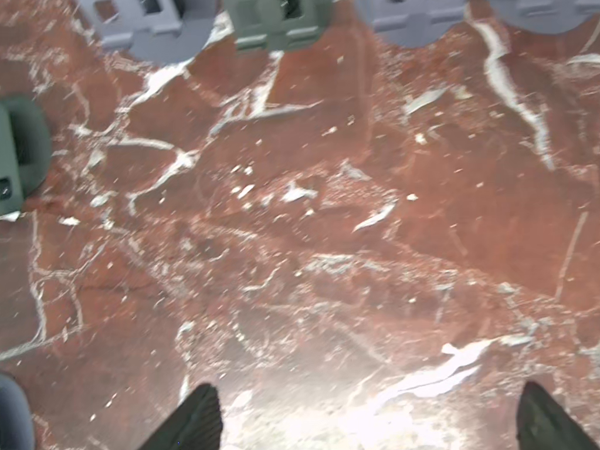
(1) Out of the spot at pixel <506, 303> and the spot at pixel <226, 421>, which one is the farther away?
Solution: the spot at pixel <226, 421>
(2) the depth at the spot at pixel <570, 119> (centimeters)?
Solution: 24.7 centimeters
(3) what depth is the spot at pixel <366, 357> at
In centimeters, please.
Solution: 28.5 centimeters
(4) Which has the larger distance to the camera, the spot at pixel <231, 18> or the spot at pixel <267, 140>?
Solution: the spot at pixel <267, 140>
